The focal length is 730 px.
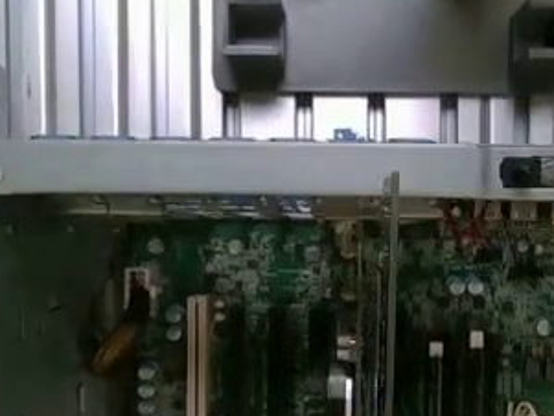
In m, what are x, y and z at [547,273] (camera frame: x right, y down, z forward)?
(0.140, 0.034, 0.365)

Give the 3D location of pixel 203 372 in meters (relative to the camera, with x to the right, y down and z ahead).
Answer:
(-0.037, 0.083, 0.361)

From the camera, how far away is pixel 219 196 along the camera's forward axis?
23.1 centimetres

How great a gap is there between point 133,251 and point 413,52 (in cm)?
18.2

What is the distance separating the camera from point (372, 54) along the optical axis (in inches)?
15.52

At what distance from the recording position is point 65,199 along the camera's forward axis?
271 mm

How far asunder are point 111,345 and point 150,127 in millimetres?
137

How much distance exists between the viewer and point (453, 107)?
39.4 cm

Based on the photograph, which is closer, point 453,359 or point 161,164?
point 161,164

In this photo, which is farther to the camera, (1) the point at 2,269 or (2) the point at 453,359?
(2) the point at 453,359

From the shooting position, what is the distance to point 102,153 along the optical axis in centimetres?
22.9

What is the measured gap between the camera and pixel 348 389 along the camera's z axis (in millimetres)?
303

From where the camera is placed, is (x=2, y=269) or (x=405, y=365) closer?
(x=2, y=269)

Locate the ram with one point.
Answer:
(391, 319)

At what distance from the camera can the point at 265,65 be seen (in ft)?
1.24

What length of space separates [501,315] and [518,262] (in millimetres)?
29

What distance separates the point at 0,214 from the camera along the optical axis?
0.25 m

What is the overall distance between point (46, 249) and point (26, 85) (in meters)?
0.15
